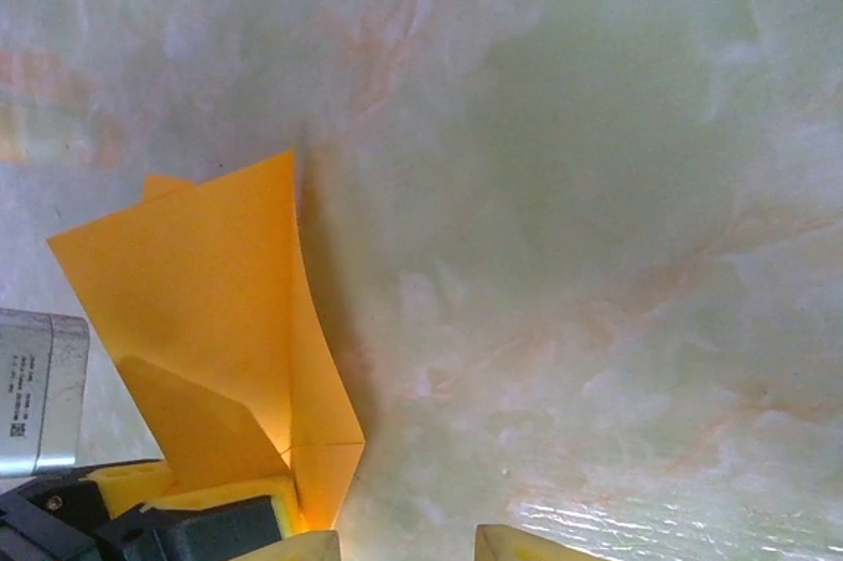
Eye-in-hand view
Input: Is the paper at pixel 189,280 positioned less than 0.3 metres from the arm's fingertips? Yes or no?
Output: yes
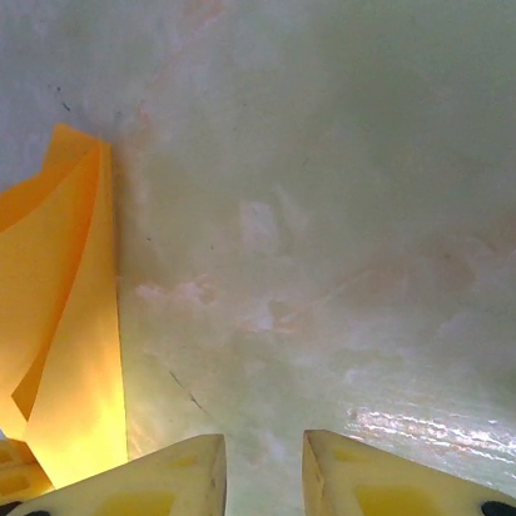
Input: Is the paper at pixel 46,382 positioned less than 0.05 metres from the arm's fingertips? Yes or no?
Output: no
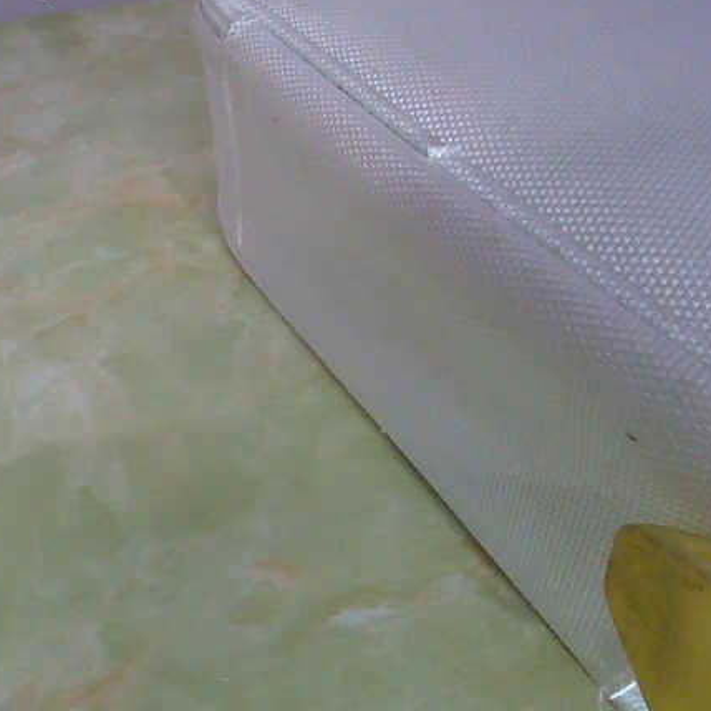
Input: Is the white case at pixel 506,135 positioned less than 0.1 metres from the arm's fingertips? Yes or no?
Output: yes
